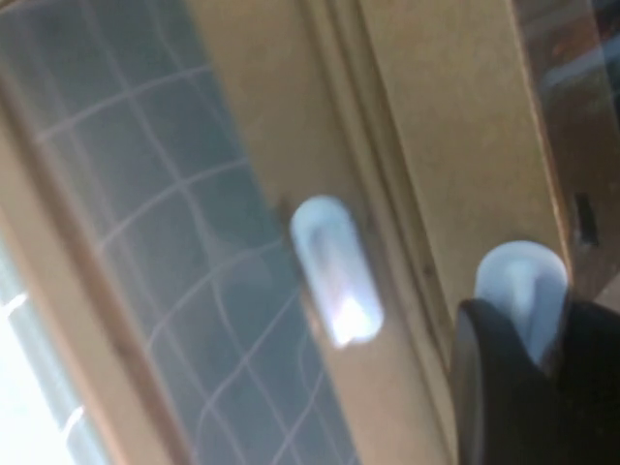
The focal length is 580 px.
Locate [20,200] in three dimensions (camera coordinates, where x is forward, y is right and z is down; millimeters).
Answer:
(200, -95, -13)

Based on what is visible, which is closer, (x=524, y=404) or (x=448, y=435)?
(x=524, y=404)

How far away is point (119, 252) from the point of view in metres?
0.223

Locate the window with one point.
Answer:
(146,214)

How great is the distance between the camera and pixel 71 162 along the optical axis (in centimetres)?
21.5

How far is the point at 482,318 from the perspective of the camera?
107 mm

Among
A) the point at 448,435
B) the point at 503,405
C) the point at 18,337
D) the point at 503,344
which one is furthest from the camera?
the point at 18,337

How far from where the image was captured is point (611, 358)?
93 millimetres

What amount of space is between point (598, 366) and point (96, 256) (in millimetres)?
174

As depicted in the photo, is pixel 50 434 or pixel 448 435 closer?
pixel 448 435

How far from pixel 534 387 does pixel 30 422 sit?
17.0 centimetres

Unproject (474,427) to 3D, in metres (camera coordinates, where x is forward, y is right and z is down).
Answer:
(0.067, 0.020, 0.022)

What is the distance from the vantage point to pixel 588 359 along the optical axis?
10.0cm

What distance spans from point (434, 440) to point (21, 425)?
0.436 ft

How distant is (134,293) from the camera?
223 millimetres

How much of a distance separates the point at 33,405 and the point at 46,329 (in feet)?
0.082

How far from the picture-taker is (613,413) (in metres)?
0.092

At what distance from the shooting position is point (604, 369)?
0.095 metres
